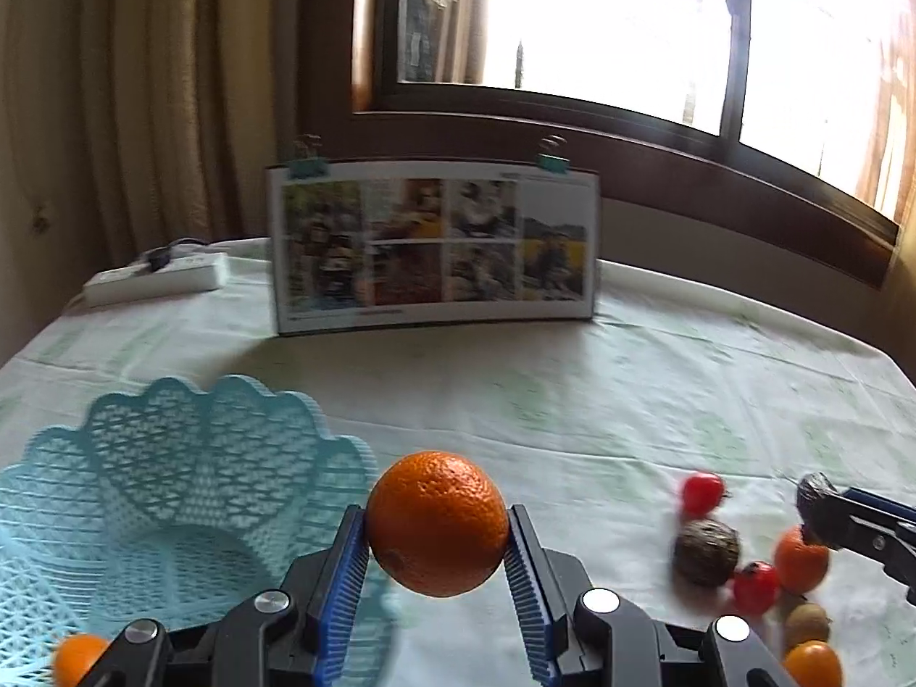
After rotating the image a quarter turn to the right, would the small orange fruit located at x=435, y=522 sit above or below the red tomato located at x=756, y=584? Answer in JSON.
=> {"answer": "above"}
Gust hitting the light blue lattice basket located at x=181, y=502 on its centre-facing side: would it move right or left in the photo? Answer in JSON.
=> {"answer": "left"}
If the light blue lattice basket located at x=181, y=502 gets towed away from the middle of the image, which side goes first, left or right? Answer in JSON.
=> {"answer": "left"}
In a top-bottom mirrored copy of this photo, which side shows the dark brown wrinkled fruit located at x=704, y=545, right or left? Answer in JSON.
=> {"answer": "right"}
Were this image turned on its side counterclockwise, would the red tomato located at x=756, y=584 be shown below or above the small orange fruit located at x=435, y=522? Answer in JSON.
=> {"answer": "above"}
